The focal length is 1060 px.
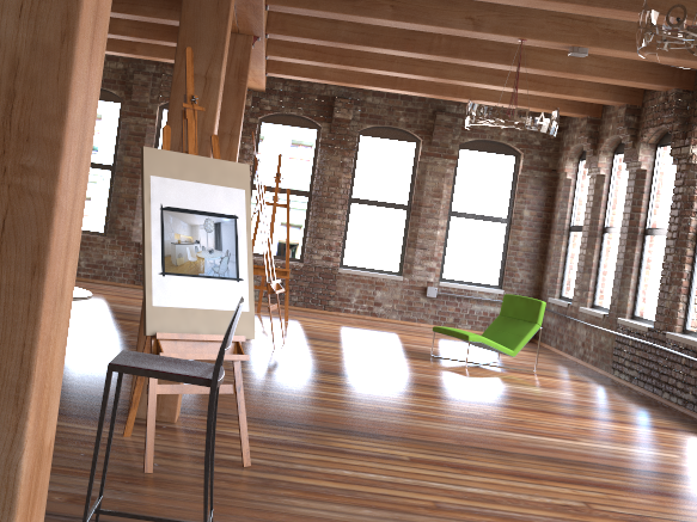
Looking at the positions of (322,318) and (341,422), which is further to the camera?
(322,318)

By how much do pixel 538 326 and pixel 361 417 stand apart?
4.69 meters

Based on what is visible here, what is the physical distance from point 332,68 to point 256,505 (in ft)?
31.1

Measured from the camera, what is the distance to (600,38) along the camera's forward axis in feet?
30.6

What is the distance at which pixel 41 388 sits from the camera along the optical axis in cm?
191

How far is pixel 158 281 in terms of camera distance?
5.20 meters

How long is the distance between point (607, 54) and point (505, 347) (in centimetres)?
353

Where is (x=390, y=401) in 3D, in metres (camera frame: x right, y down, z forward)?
(0.32, 1.09, 8.27)

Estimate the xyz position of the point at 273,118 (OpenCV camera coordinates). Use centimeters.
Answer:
(-111, -210, 1555)

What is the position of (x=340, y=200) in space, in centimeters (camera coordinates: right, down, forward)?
(-13, -89, 1553)

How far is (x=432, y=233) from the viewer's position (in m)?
15.7

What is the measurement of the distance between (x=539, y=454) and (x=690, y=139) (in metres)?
5.02

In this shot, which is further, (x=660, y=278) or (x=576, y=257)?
(x=576, y=257)

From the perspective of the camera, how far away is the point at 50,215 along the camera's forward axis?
1836 mm

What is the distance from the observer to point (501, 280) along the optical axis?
52.2ft

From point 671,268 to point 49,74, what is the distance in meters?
9.92

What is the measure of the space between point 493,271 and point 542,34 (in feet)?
22.8

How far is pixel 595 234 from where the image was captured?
13.8 m

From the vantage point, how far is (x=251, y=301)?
221 inches

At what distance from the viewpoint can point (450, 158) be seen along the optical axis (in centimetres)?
1559

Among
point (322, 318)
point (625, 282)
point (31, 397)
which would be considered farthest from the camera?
point (322, 318)

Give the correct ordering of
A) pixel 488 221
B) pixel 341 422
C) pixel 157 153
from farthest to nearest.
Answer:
pixel 488 221 → pixel 341 422 → pixel 157 153

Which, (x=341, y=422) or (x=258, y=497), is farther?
(x=341, y=422)
